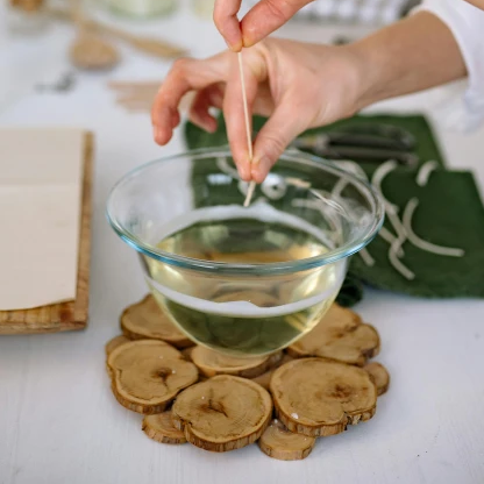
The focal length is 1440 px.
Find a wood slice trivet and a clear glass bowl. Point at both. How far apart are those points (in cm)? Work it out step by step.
Wood slice trivet: at (246, 384), depth ≈ 94.3 cm
Clear glass bowl: at (244, 246), depth ≈ 103.7 cm
Gap across the image ≈ 7.7 cm
Depth gap = 103.7 - 94.3 = 9.4 cm
Straight-line distance = √(gap across the image² + depth gap²) = √(7.7² + 9.4²) = 12.2 cm
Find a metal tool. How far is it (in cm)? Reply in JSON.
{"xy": [357, 152], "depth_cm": 127.0}
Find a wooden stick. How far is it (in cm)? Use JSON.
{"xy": [122, 35], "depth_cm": 166.4}
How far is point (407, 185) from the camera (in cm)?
121.0
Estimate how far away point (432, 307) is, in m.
1.06
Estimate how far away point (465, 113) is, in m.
1.25
